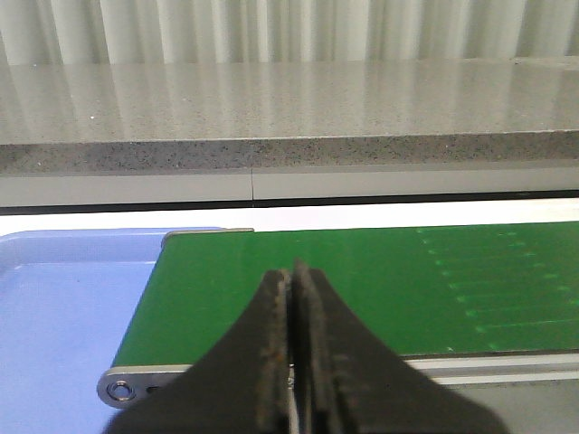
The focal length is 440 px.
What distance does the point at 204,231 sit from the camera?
38.6 cm

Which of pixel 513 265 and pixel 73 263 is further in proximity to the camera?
pixel 73 263

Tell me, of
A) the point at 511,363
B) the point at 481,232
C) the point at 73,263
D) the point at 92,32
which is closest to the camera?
the point at 511,363

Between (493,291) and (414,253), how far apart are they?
0.063 metres

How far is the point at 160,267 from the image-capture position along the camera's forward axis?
34.1cm

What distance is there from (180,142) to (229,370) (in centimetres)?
49.3

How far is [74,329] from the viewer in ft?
1.225

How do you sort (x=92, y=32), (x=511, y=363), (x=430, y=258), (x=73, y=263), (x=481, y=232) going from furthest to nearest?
(x=92, y=32)
(x=73, y=263)
(x=481, y=232)
(x=430, y=258)
(x=511, y=363)

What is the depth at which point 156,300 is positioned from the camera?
0.306 m

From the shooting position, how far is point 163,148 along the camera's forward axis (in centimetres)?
54.0

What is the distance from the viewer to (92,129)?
0.582 meters

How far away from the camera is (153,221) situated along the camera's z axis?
1.807 ft

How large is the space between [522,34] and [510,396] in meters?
1.002

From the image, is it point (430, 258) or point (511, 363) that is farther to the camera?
point (430, 258)

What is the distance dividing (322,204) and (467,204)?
0.181m

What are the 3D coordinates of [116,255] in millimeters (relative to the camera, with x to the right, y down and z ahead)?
(-180, 61, 461)

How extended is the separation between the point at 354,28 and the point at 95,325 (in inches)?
34.30

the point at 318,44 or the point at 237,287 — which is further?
the point at 318,44

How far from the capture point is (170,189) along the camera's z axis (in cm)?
57.3

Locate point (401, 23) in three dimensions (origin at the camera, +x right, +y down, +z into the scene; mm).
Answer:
(255, -398, 1027)

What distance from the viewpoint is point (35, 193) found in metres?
0.567

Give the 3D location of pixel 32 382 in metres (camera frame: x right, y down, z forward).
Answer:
(-0.187, 0.135, 0.324)

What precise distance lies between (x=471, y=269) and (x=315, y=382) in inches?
11.29
